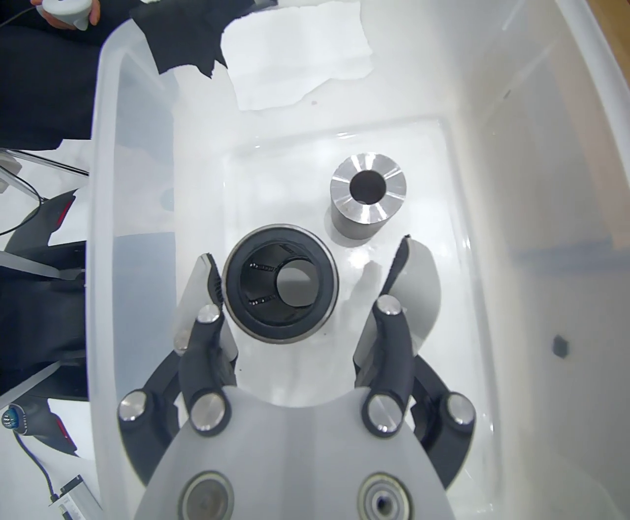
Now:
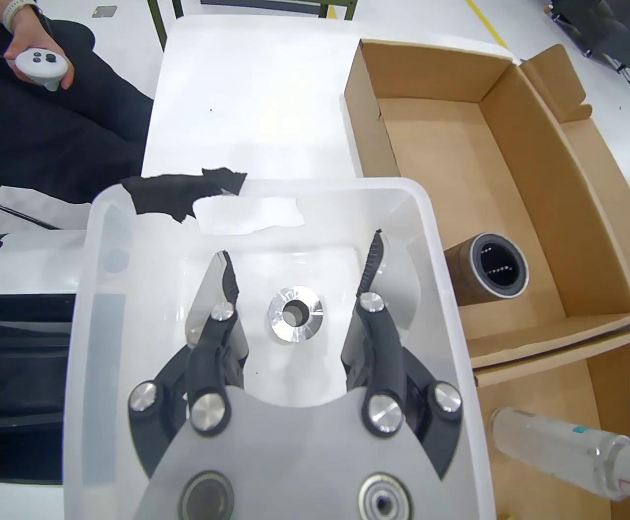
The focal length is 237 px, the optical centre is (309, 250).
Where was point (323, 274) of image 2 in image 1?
[397, 157]
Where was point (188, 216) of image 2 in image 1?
[217, 65]
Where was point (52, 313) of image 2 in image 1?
hidden
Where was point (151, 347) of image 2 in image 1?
[207, 252]
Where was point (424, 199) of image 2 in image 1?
out of view
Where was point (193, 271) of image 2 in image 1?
[241, 169]
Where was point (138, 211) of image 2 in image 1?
[159, 68]
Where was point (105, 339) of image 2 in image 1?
[139, 212]
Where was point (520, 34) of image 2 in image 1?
out of view
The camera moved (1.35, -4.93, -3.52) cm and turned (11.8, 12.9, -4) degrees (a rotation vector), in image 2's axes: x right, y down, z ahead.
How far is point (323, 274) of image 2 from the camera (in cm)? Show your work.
In image 1: (397, 157)
Lens distortion: small
With the camera's turn undone = (397, 157) rotated by (-11.8, -12.9, 4) degrees = (341, 217)
Shift in y = 217 - 274 = -57 px
Pixels from centre = 217 - 250 = -33 px
Depth = (focal length * move down - pixels from centre * move ahead) / shift = (237 * (-4.93) - (-33) * (-3.52)) / (-57) = (-1168.41 - 116.16) / (-57) = -1284.57 / (-57) = 22.5 cm
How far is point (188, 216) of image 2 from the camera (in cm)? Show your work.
In image 1: (217, 65)
Lens distortion: too large to triangulate
Estimated depth ≈ 15.5 cm
